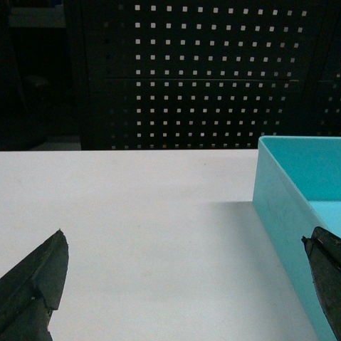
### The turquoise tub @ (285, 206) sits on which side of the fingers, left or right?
For the turquoise tub @ (285, 206), it's right.

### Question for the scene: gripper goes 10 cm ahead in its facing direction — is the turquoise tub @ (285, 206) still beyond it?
Yes.

